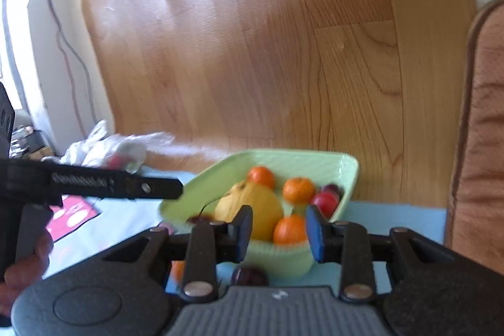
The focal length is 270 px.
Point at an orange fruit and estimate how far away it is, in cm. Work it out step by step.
Position in the image: (299, 190)
Edges: (282, 190), (315, 190)
Size in pixels = 315 - 282 = 33 px
Physical size ≈ 3.6 cm
Depth = focal length · physical size / size in pixels = 270 · 3.6 / 33 = 29.5 cm
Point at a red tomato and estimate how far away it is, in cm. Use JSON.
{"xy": [325, 200], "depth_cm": 25.3}
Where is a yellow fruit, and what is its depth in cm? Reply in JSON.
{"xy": [259, 197], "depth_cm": 22.5}
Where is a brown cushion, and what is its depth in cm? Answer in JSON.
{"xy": [491, 233], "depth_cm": 17.6}
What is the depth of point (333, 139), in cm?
32.7
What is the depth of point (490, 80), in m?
0.190
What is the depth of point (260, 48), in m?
0.307
